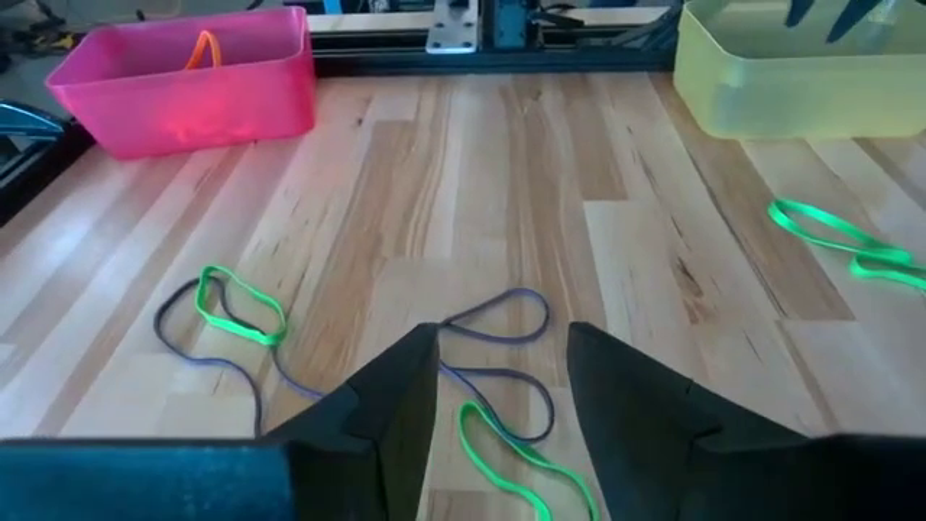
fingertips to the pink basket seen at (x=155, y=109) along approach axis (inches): 10.8
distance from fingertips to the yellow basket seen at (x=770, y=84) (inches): 13.5
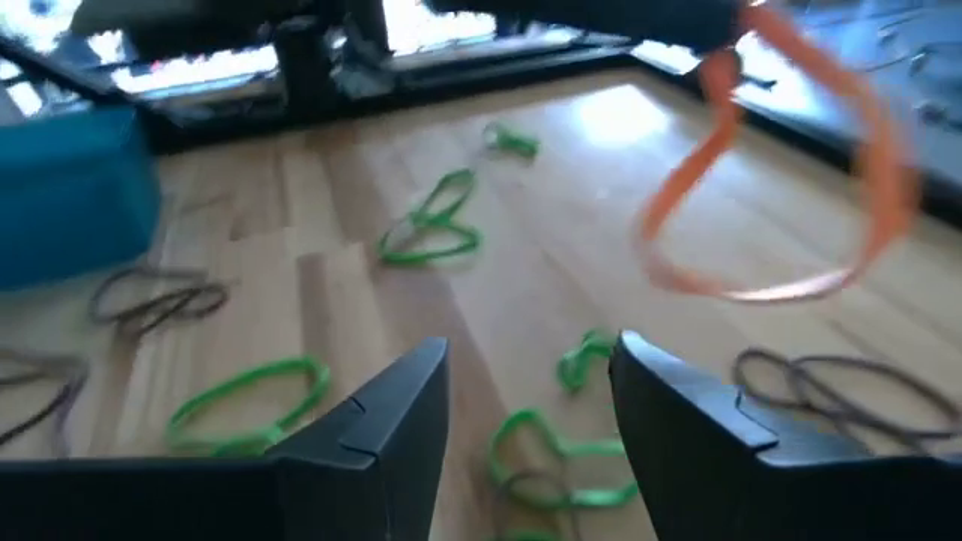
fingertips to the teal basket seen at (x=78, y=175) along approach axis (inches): 7.7
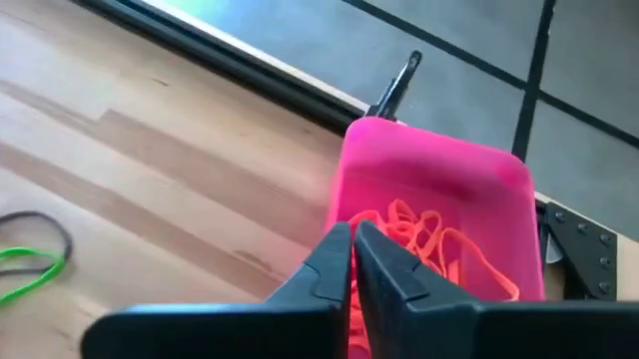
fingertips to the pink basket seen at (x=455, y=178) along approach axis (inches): 4.9
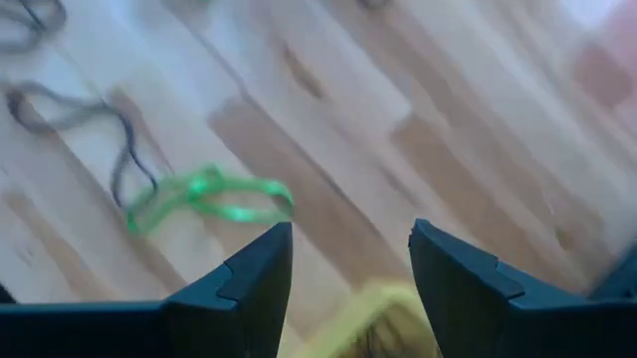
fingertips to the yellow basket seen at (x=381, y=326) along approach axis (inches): 3.6
